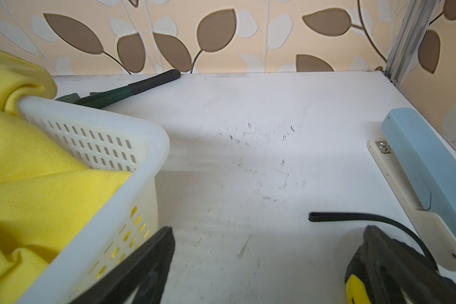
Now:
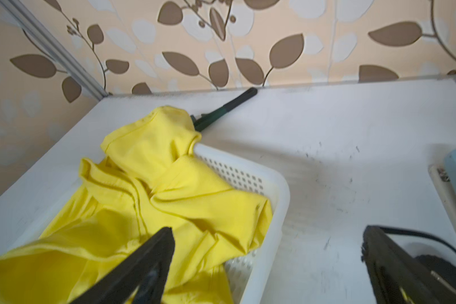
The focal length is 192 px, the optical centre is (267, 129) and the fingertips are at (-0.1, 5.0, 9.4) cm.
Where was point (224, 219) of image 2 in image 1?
[50, 222]
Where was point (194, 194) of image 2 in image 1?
out of view
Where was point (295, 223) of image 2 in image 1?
[201, 223]
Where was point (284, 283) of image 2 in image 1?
out of view
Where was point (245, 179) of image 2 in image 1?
[108, 149]
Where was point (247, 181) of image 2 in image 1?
[111, 151]
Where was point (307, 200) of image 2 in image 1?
[223, 191]
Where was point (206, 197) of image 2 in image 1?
[20, 182]
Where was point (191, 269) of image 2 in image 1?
out of view
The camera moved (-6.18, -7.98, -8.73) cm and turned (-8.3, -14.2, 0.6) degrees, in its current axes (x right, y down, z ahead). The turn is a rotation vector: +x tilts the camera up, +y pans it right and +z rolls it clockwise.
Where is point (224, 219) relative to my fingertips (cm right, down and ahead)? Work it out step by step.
Match in image 1: (50, 222)
Lens distortion: small
Without the rotation = (50, 222) rotated by (8.3, 14.2, -0.6) degrees = (144, 177)
Disparity in x = 144 − 224 = -80 px
Pixels from centre = 144 − 267 = -123 px
Depth = (focal length × move right − pixels from centre × move ahead) / disparity = (192 × (-6.18) − (-123) × (-8.73)) / (-80) = (-1186.56 − 1073.79) / (-80) = -2260.35 / (-80) = 28.3 cm
Right of the camera ≈ -6.3 cm
Down from the camera ≈ 12.5 cm
Offset = (right, down, depth) − fingertips = (-6.3, 12.5, 28.3) − (-0.1, 5.0, 9.4) = (-6.2, 7.5, 18.9) cm
Between the fingers? no
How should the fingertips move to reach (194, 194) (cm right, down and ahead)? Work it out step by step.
Match in image 1: out of view, so can't triangulate
Depth ≈ 29.4 cm
Right of the camera ≈ -11.2 cm
Down from the camera ≈ 9.4 cm
Offset = (right, down, depth) − fingertips = (-11.2, 9.4, 29.4) − (-0.1, 5.0, 9.4) = (-11.1, 4.4, 20.0) cm
Between the fingers? no
